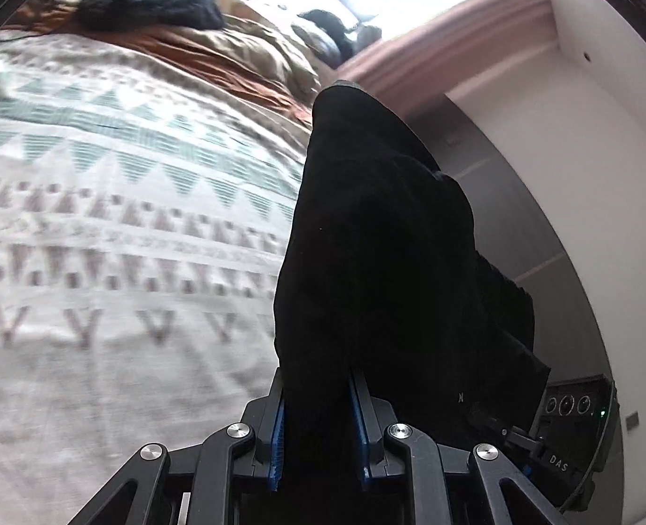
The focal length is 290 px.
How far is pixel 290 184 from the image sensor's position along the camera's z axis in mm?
633

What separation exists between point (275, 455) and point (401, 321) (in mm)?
79

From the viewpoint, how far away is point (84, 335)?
18.1 centimetres

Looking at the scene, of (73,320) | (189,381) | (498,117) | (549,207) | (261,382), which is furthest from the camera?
(498,117)

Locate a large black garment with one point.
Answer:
(380, 236)

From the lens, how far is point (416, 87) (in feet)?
5.000

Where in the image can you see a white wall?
(573,171)

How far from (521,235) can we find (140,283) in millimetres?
1634

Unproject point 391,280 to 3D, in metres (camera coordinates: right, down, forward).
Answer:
(0.029, 0.007, 0.120)

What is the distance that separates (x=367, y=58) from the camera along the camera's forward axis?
4.307 ft

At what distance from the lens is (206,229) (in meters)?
0.372

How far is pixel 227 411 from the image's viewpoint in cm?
25.3

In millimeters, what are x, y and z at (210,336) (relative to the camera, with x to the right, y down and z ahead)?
(-122, 79, 289)

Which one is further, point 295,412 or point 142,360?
point 142,360

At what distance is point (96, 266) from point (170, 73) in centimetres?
52.0

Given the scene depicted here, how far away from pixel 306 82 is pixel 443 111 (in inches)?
46.68

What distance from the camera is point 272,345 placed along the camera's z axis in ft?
1.154

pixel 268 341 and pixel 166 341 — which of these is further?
pixel 268 341

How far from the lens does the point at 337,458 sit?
9.4cm
